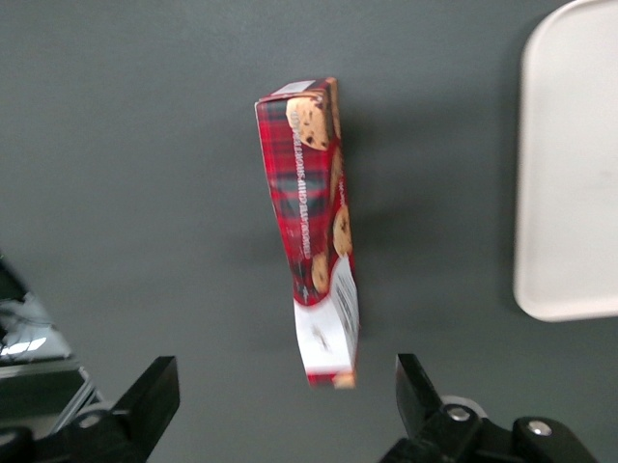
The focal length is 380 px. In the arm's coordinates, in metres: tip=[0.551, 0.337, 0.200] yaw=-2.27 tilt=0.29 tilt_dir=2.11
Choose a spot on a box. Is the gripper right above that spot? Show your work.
Box: at (315, 222)
Where the gripper would land: (308, 244)
Gap right in the picture ≈ 0.005 m
Gap up in the picture ≈ 0.016 m
Picture right, in the arm's axes = (cos(yaw), sin(yaw)) = (cos(-2.27), sin(-2.27)) = (-0.644, -0.765)
Picture up, in the arm's axes = (-sin(yaw), cos(yaw)) = (0.765, -0.644)
Move = gap right × picture right + gap up × picture up = 0.005 × (-0.644, -0.765) + 0.016 × (0.765, -0.644) = (0.009, -0.014) m
Goal = tip + move = (0.551, 0.337) + (0.009, -0.014) = (0.560, 0.323) m
Distance to move = √(0.009² + (-0.014)²) = 0.017 m
Lined up (within 0.02 m)? 0.017 < 0.02, so yes
